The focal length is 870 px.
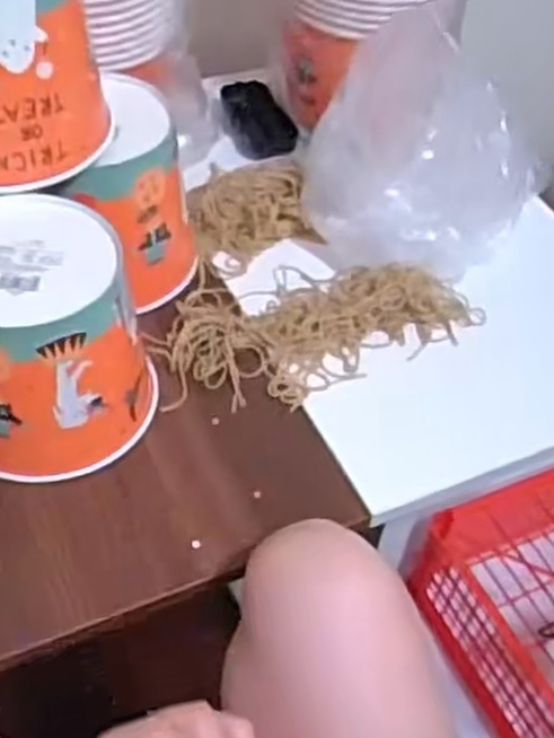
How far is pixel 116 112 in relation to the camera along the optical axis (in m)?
0.689

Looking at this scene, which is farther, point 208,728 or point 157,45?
point 157,45

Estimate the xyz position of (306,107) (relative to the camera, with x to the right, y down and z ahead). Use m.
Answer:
(0.029, -0.254, 0.873)

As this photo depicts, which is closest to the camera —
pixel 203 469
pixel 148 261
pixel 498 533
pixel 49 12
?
pixel 49 12

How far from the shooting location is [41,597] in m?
0.559

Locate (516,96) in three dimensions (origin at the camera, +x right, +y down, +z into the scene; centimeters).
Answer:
(41.3, -46.8, 153.9)

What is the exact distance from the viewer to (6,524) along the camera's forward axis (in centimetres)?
59.3

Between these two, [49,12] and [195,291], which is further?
[195,291]

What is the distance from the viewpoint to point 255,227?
79.8cm

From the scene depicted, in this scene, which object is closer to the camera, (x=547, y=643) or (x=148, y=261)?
(x=148, y=261)

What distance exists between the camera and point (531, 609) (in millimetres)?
894

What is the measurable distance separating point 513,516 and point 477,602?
12.4cm

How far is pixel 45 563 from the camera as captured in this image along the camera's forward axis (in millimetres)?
576

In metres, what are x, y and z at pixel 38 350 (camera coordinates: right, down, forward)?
(-0.149, -0.011, 0.546)

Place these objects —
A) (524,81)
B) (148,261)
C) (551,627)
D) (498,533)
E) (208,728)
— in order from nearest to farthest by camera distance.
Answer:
(208,728)
(148,261)
(551,627)
(498,533)
(524,81)

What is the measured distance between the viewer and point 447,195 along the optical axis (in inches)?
30.37

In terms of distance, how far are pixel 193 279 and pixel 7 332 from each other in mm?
255

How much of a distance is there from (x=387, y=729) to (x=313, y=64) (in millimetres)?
614

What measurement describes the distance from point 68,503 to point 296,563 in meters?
0.197

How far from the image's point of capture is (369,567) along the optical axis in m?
0.510

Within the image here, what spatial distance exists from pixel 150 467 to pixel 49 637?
144mm

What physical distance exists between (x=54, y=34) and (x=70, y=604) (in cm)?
36.8

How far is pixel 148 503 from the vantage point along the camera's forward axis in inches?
24.25
